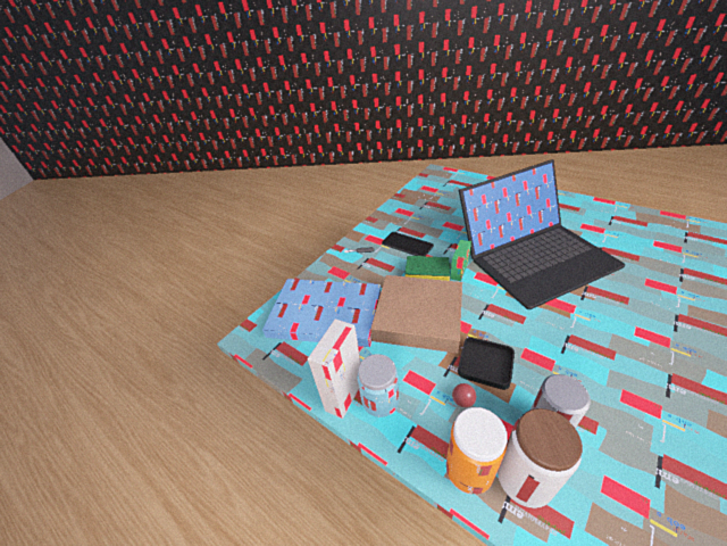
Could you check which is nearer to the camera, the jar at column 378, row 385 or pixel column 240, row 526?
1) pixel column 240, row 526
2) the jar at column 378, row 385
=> 2)
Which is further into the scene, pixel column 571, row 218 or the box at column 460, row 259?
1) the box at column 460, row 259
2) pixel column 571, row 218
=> 2)
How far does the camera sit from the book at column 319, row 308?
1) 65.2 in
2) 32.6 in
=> 2)
